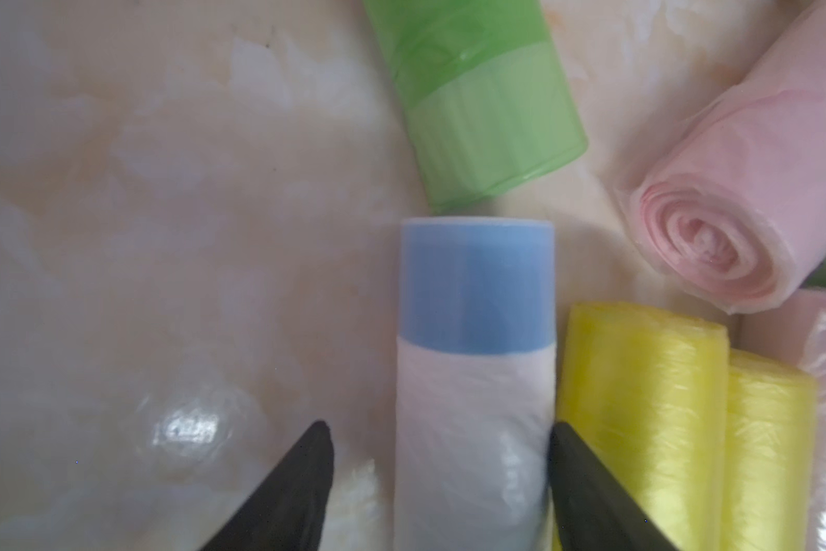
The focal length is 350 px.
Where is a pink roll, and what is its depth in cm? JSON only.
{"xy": [742, 206], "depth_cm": 10.3}
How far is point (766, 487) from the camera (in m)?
0.106
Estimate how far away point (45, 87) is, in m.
0.087
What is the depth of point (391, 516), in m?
0.115
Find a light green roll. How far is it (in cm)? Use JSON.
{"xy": [451, 2], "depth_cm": 7.8}
